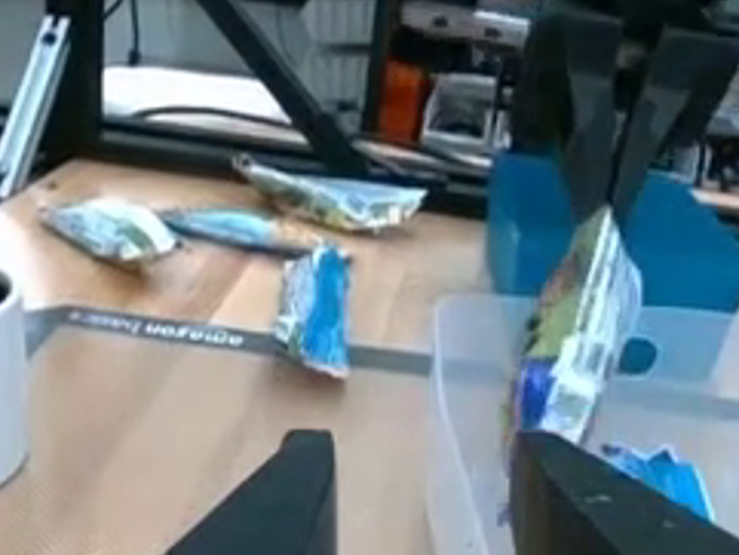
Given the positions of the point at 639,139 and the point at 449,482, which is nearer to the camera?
the point at 639,139

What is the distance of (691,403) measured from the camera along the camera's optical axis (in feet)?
1.62

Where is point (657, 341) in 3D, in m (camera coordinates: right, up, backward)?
(0.137, -0.031, -0.482)

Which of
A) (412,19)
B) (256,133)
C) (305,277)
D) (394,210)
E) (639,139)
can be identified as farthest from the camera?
(256,133)

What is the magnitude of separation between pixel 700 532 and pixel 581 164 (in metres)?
0.27

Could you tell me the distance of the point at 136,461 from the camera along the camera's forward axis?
398 mm

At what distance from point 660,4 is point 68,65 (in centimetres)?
49.6

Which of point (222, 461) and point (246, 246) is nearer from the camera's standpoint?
point (222, 461)

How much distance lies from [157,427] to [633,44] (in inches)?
9.64

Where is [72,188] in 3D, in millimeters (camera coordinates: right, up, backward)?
(-211, 63, -696)

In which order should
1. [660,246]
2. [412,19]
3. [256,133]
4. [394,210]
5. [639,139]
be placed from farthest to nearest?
[256,133] > [394,210] > [660,246] > [412,19] > [639,139]

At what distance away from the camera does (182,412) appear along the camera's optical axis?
1.437 feet

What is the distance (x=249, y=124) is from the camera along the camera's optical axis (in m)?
0.83

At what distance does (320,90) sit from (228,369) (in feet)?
7.25

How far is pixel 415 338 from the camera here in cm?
53.8

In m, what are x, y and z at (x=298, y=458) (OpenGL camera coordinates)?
(-0.007, -0.018, -0.096)

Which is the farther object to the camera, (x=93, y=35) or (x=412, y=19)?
(x=93, y=35)

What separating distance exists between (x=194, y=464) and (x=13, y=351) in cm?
8.7

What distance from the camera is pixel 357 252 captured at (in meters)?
0.65

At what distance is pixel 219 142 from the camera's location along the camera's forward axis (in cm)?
77.5

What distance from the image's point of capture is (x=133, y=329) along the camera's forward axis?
505mm

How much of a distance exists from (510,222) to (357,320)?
10.2 centimetres

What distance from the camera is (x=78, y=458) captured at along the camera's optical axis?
0.39 metres
